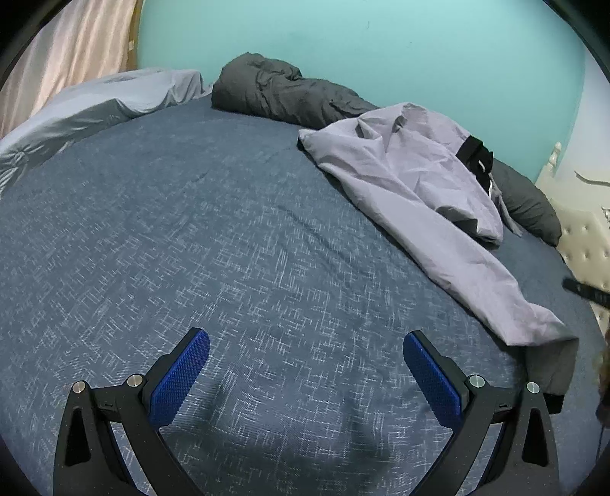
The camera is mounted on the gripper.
Quick one: depth of the point at (x=399, y=438)?
Answer:
6.1 inches
Quick one: depth of the point at (x=371, y=363)?
Answer:
8.1 inches
Quick one: depth of the point at (x=174, y=212)?
Answer:
10.8 inches
Quick one: depth of the point at (x=304, y=287)?
Answer:
9.8 inches
Quick one: depth of the point at (x=143, y=180)?
Answer:
12.1 inches
